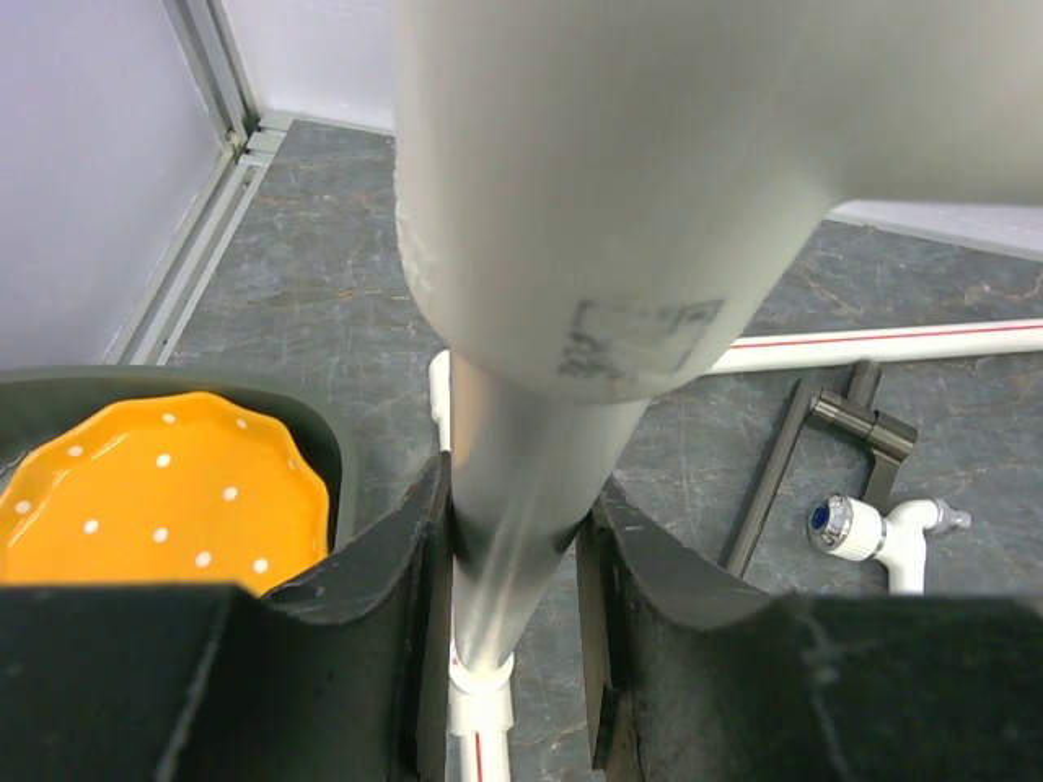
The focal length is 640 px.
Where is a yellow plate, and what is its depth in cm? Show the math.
Position in the image: (189, 487)
Edge pixels: (10, 485), (326, 495)
Span in the image = √((326 - 10)² + (495 - 485)²) = 316 px
True span ≈ 17.6 cm
Depth = focal length × true span / span in the image = 640 × 17.6 / 316 = 35.6 cm
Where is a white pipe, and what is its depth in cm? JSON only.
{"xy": [794, 351], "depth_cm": 46.2}
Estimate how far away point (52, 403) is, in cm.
36.9
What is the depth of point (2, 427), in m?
0.367
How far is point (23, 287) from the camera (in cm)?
40.7
